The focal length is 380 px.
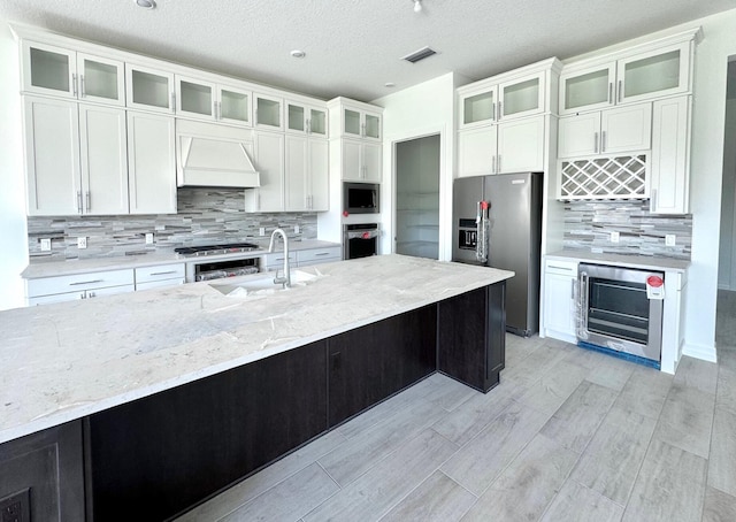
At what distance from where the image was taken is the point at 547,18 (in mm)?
2891

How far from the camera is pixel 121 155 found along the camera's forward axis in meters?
3.19

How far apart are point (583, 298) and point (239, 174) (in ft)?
11.2

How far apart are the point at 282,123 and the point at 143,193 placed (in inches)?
63.9

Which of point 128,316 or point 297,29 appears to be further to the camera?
point 297,29

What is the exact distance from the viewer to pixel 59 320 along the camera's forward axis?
145 cm

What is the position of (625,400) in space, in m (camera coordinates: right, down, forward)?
(1.70, 0.93, 2.49)

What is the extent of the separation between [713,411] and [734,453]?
1.57ft

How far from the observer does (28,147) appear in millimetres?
2783

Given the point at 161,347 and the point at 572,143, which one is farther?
the point at 572,143

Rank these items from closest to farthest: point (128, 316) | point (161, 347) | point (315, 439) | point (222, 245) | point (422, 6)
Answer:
point (161, 347) → point (128, 316) → point (315, 439) → point (422, 6) → point (222, 245)

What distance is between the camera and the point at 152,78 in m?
3.35

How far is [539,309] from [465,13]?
8.77 feet

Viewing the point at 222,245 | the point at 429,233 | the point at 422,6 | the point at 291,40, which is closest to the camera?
the point at 422,6

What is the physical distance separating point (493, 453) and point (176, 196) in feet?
11.1

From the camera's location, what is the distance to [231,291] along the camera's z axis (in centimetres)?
212

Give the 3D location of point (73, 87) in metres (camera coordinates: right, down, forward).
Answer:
(-2.30, -1.35, 2.93)

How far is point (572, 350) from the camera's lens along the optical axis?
11.0 feet

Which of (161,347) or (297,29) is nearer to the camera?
(161,347)

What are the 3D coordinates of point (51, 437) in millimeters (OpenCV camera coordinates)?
(-724, 403, 859)

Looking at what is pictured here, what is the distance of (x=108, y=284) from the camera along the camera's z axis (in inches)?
118

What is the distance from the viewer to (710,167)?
119 inches

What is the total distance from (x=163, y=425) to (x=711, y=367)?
12.6 ft
